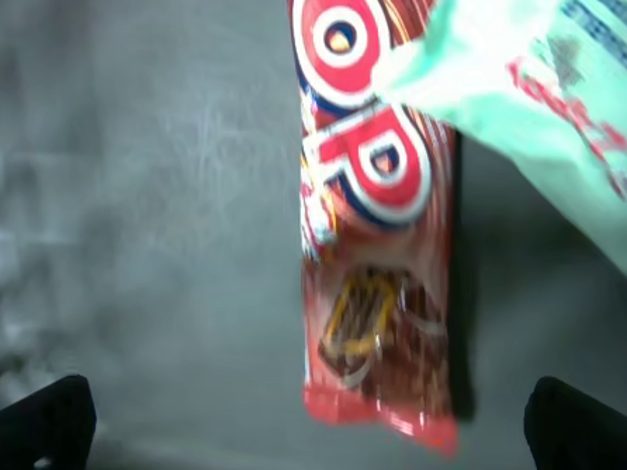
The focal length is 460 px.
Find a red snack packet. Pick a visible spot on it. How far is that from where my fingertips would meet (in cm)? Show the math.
Where the fingertips would meet: pixel (301, 404), depth: about 9.5 cm
Red snack packet: pixel (380, 242), depth: about 12.7 cm
Ahead = object depth - fingertip depth = 12.7 - 9.5 = 3.2 cm
Right of the fingertips: about 2.2 cm
Down from the fingertips: about -3.4 cm
Straight-line distance = sqrt(ahead^2 + right^2 + down^2) = sqrt(3.2^2 + 2.2^2 + (-3.4)^2) = 5.2 cm
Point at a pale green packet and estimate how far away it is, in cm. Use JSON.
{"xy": [613, 116], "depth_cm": 9.6}
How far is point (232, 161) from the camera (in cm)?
14.6
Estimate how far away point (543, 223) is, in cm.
12.9
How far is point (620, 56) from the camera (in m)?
0.092
